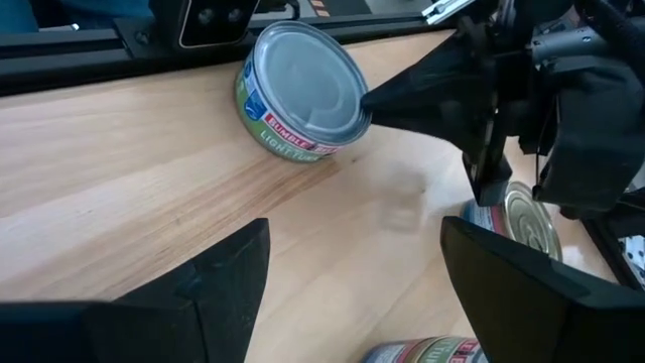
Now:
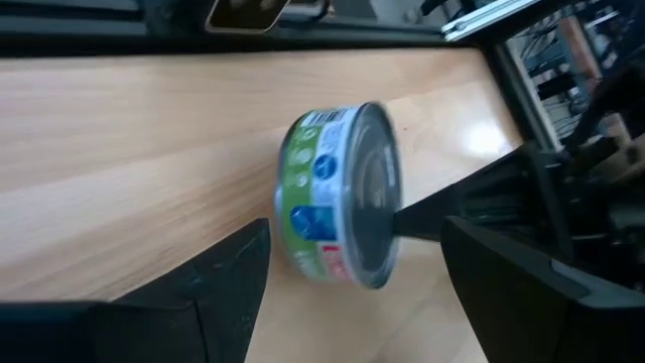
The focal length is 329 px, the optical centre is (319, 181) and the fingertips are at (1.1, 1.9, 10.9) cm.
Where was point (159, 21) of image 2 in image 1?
[137, 45]
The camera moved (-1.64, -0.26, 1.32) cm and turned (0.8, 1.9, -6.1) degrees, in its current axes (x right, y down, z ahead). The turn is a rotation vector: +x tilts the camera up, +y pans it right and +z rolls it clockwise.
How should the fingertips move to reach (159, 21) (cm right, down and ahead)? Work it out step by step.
Same point in image 1: (137, 45)
Lens distortion: small
Without the rotation = (137, 45) rotated by (-0.8, -1.9, 6.1) degrees = (139, 29)
Disparity in x = 139 - 159 = -20 px
Pixels from centre = 139 - 319 = -180 px
Depth = (focal length * move right - pixels from centre * move ahead) / disparity = (329 * (-1.64) - (-180) * 1.32) / (-20) = (-539.56 - (-237.6)) / (-20) = -301.96 / (-20) = 15.1 cm
Right of the camera = (x - centre x) * depth / focal length = (159 - 319) * 15.1 / 329 = -7.3 cm
Down from the camera = (y - centre y) * depth / focal length = (21 - 181) * 15.1 / 329 = -7.3 cm
Offset = (right, down, depth) - fingertips = (-7.3, -7.3, 15.1) - (1.1, 1.9, 10.9) = (-8.4, -9.2, 4.2) cm
Would the fingertips close on that exact spot? no
